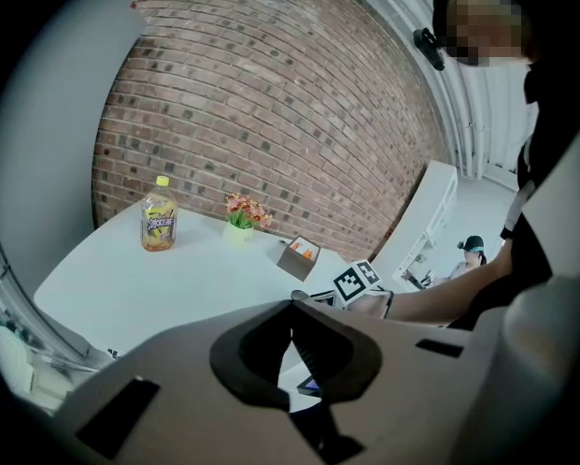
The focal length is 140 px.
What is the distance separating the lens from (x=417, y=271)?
1581mm

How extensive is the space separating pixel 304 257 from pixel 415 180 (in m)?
1.442

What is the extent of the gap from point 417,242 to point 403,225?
21.6 cm

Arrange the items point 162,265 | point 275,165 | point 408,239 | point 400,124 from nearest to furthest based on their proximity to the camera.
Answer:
point 162,265
point 275,165
point 400,124
point 408,239

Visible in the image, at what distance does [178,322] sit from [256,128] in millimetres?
715

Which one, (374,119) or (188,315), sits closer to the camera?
(188,315)

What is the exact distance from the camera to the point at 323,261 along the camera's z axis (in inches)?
31.20

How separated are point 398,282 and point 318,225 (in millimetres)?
1059

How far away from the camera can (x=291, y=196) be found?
0.751 m

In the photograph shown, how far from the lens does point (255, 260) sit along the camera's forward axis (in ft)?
1.707

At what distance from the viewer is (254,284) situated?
41.0 cm

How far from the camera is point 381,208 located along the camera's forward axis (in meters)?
1.067

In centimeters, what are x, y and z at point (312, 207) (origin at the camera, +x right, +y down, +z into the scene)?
(13.4, -15.2, 82.9)

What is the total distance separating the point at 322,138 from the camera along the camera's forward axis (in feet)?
2.104

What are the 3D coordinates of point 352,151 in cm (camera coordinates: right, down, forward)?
(37.0, -48.5, 72.7)

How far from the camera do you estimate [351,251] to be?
1.203 m

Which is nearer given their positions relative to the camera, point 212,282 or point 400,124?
point 212,282

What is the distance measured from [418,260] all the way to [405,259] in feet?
3.014

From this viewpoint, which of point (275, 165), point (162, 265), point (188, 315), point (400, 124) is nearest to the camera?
point (188, 315)

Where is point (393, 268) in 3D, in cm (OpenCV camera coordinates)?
(101.4, 35.9, 117.1)

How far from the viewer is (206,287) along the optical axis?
0.318 metres

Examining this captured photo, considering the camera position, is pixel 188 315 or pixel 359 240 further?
pixel 359 240

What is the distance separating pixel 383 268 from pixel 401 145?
1.144 meters
